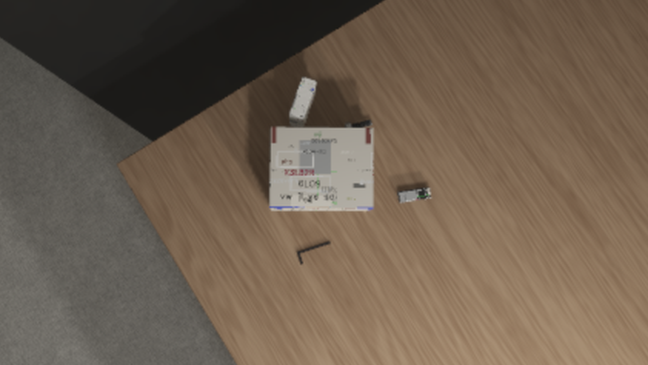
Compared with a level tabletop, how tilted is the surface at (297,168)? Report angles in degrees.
0°

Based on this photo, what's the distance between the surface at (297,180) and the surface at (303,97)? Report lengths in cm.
13.3 centimetres

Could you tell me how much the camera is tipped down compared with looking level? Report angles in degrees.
84°

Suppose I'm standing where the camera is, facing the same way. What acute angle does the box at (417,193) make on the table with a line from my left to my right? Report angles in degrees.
9°

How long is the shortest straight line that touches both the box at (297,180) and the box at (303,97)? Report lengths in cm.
1.4 centimetres

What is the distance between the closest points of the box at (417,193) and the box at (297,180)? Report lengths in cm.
5.3 centimetres

